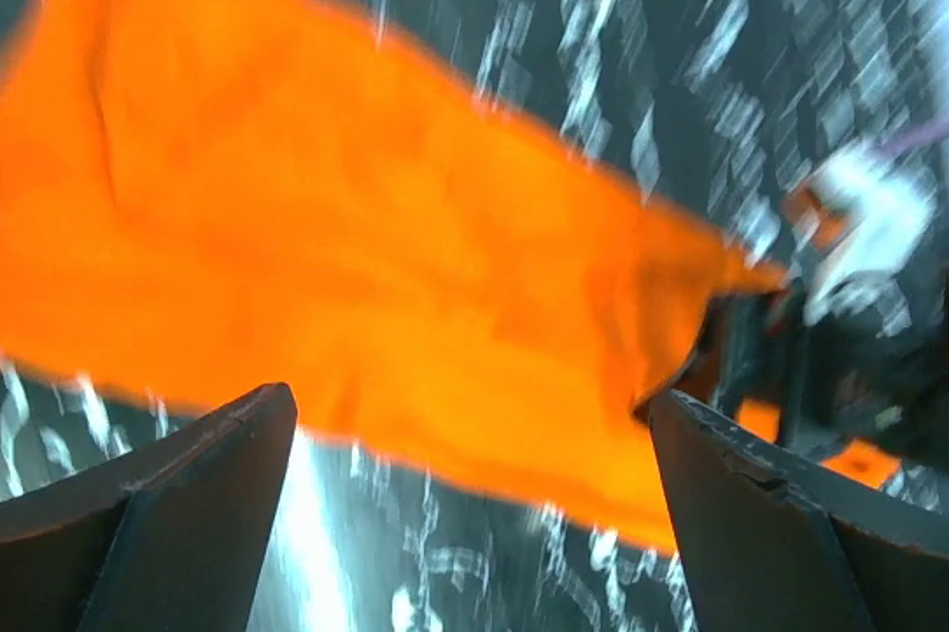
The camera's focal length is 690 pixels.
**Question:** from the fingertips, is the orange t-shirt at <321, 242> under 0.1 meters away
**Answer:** No.

